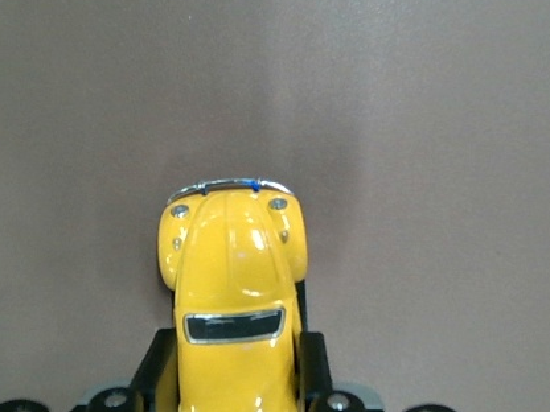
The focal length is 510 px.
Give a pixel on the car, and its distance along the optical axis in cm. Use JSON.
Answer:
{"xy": [233, 343], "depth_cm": 14.5}

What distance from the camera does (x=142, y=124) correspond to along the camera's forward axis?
0.566ft

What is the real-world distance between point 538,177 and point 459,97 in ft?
0.135

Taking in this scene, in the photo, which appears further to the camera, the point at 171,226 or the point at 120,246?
the point at 120,246

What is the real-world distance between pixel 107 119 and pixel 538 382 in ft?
0.593

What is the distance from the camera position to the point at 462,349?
7.37 inches

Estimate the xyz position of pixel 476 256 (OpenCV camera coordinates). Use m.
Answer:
(0.072, 0.018, 0.184)

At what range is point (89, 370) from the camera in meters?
0.181

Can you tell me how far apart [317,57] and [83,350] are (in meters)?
0.130

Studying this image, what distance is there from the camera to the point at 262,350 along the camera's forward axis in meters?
0.146

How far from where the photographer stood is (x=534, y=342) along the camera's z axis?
0.617 feet

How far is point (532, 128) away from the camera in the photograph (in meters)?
0.179

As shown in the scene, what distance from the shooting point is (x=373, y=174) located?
7.03 inches

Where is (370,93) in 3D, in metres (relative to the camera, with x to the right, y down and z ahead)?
(0.033, -0.039, 0.175)

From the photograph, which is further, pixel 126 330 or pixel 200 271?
pixel 126 330

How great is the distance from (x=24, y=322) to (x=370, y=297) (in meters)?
0.121

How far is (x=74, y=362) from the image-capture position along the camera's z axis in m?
0.180

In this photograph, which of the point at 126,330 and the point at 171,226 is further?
the point at 126,330
